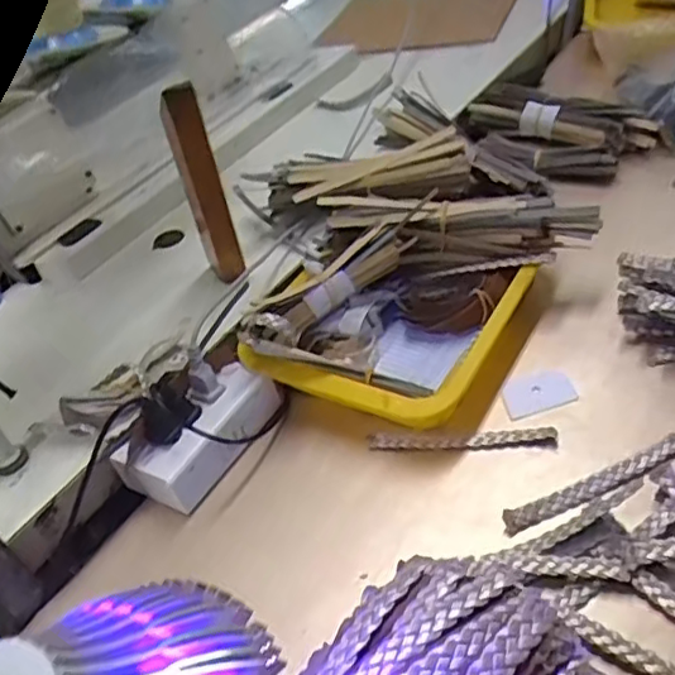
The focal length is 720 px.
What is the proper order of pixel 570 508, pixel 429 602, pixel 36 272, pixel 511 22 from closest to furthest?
pixel 429 602 → pixel 570 508 → pixel 36 272 → pixel 511 22

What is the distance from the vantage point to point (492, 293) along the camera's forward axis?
2.042 feet

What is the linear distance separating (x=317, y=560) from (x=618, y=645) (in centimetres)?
19.1

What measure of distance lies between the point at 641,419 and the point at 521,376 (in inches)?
3.60

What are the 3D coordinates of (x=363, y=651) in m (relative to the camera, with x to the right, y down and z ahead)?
(0.011, 0.128, 0.292)

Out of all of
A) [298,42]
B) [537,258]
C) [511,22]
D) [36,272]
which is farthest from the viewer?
[511,22]

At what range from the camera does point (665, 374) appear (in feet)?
1.750

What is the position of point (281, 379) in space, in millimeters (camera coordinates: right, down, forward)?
(-44, 33, 556)

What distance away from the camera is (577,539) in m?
0.434

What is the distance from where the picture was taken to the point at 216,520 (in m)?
0.520

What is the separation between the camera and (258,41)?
105.4 centimetres

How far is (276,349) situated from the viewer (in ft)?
1.801

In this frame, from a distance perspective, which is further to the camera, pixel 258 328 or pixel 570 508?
pixel 258 328

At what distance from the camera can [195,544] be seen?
0.510 m

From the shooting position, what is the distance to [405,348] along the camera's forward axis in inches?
23.72

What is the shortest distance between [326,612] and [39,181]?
0.538m

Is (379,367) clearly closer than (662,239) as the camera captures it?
Yes

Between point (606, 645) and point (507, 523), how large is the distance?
93mm

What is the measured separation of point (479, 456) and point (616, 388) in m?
0.119

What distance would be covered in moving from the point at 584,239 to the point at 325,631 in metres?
0.372

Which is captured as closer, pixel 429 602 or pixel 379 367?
pixel 429 602

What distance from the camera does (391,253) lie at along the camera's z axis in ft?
1.984

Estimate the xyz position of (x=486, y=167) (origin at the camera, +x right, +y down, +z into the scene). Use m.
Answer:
(0.153, -0.176, 0.740)
